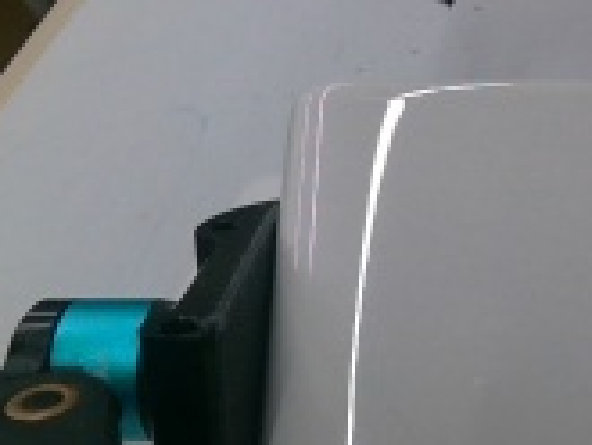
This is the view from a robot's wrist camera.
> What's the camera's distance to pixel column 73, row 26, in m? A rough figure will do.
approximately 0.57 m
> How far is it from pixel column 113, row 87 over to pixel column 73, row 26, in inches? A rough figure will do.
approximately 5 in
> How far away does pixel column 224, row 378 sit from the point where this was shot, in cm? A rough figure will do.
approximately 6 cm
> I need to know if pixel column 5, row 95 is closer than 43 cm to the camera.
no
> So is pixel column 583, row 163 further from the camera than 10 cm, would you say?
no
